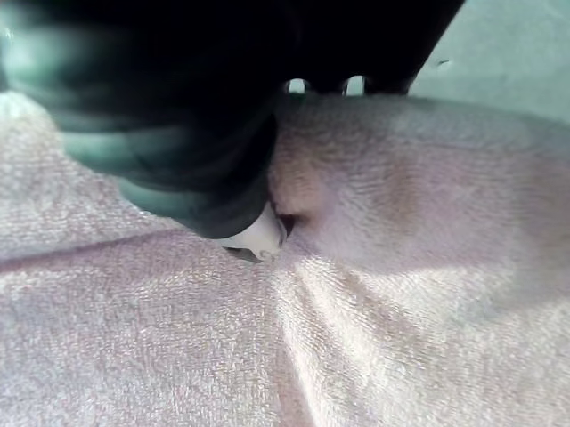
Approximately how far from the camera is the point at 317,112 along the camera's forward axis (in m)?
0.094

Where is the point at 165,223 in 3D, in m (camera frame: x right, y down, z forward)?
(-0.039, 0.001, 0.093)

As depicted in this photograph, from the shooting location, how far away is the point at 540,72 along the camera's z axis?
12.6 centimetres

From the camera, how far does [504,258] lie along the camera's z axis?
0.124 m

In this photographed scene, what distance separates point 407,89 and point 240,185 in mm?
74

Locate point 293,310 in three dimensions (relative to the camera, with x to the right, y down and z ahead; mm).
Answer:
(7, 36, 108)

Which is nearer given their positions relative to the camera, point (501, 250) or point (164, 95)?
point (164, 95)

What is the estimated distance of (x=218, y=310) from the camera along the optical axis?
0.108 meters

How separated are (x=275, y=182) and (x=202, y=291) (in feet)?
0.170

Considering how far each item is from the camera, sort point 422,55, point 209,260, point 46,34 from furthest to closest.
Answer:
point 209,260 > point 422,55 > point 46,34

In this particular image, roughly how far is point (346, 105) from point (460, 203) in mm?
69

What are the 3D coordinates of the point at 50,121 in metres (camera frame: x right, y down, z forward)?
(-0.085, -0.038, 0.100)

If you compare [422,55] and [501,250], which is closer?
[422,55]

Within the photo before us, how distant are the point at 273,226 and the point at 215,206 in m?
0.034

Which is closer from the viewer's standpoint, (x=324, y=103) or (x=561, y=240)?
(x=324, y=103)

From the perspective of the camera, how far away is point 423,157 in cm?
11.1

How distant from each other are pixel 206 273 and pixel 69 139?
6.6cm

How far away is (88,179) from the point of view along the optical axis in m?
0.102

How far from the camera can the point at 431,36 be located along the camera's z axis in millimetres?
68

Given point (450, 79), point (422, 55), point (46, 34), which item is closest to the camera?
point (46, 34)

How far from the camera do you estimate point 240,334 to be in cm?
10.9

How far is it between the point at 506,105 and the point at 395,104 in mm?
74

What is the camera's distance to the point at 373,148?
0.103 meters
